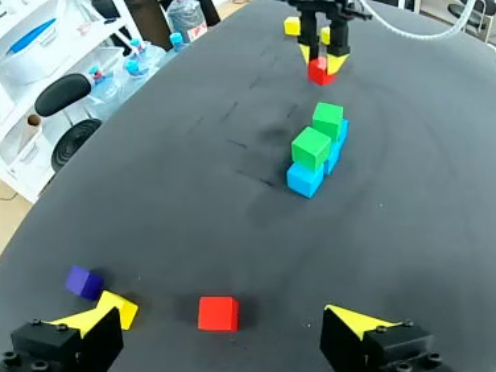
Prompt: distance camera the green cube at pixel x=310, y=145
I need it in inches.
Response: 10.2

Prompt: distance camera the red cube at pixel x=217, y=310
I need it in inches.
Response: 9.1

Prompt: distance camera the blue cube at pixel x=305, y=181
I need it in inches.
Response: 10.9

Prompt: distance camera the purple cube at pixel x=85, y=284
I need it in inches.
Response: 10.9

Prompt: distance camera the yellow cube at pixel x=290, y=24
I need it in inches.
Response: 17.8

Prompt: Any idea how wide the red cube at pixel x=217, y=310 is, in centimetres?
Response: 3.4

